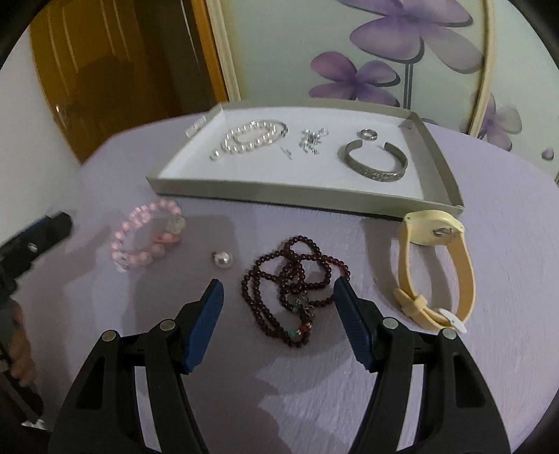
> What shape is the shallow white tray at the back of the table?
Rectangular
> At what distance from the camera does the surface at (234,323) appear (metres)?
0.122
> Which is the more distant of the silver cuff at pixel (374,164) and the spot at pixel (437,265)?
silver cuff
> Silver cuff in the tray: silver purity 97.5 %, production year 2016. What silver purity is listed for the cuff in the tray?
97.5 %
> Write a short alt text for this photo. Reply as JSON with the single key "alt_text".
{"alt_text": "Black gripper fingers reaching toward a tangled strand of dark red beads on a table, with other jewellery nearby and in a white tray"}
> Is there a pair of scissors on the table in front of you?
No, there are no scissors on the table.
